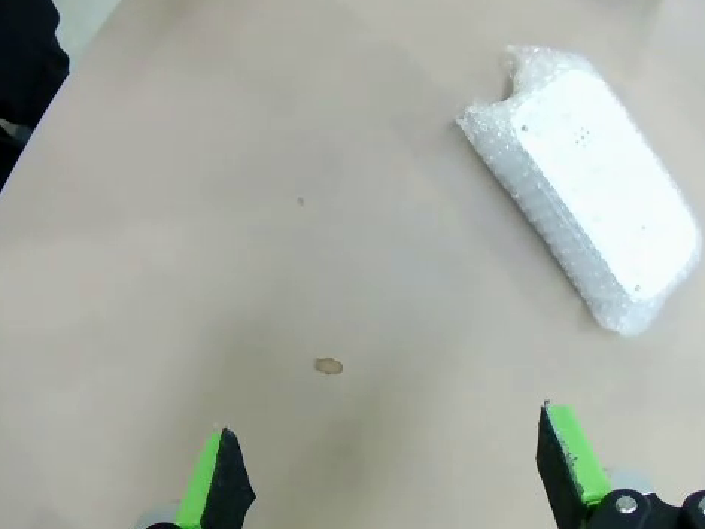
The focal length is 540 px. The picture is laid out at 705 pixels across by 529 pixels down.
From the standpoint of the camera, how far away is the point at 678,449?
1.107ft

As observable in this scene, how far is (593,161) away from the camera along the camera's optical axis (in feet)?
0.922

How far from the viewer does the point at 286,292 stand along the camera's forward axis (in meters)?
0.318

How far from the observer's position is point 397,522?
0.318m

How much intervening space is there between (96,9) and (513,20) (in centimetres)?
129.5

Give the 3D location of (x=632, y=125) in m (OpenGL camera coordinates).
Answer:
(0.167, 0.084, -0.285)

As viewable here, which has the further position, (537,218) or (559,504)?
(537,218)

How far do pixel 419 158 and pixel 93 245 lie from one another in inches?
8.27

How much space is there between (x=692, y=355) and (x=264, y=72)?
0.360 meters

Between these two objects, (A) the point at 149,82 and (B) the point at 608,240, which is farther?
(A) the point at 149,82

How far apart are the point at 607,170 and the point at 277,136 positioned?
0.196 m

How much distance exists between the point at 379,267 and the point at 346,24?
0.159m

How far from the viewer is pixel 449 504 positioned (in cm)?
32.1

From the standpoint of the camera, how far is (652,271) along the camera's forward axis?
0.282m

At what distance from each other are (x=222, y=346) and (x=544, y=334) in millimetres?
202

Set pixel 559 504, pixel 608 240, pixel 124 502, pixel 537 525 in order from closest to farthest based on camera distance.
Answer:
pixel 559 504 → pixel 608 240 → pixel 124 502 → pixel 537 525

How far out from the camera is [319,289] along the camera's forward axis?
0.319m

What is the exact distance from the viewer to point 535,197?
0.299 metres

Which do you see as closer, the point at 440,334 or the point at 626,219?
the point at 626,219

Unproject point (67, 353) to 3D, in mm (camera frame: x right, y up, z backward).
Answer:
(-180, -55, -304)

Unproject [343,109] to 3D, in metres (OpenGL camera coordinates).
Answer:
(-0.006, 0.096, -0.325)

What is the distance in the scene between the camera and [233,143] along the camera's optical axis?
318 millimetres

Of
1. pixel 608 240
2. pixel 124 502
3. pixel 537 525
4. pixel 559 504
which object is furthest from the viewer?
pixel 537 525
